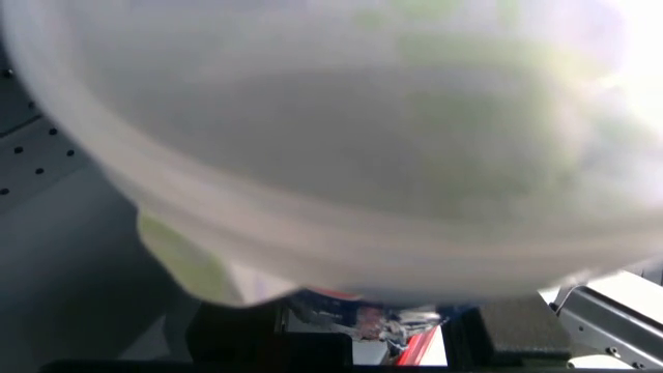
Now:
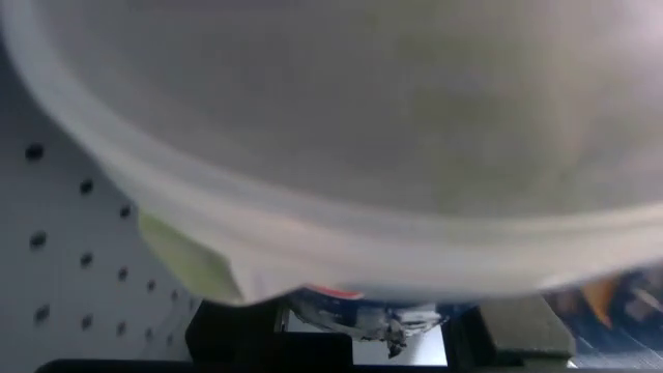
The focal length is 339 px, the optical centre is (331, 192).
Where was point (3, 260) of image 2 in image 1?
out of view
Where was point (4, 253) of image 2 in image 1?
out of view
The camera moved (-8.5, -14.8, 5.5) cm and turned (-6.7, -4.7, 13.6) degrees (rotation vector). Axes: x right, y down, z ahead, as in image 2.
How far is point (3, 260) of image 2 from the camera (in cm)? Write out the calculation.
In image 1: out of view, so can't triangulate
Estimated depth ≈ 10.6 cm
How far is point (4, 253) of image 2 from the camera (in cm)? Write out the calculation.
In image 1: out of view, so can't triangulate
Estimated depth ≈ 10.5 cm
